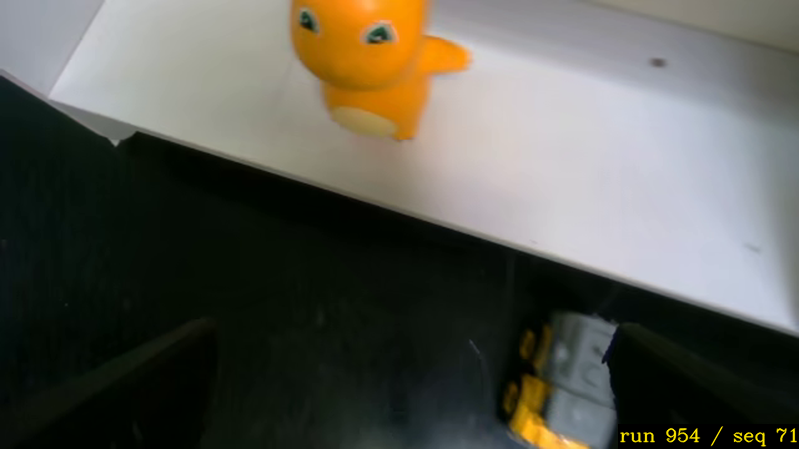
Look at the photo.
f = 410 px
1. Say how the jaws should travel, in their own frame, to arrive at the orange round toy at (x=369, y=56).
Left 18 mm; up 62 mm; forward 123 mm
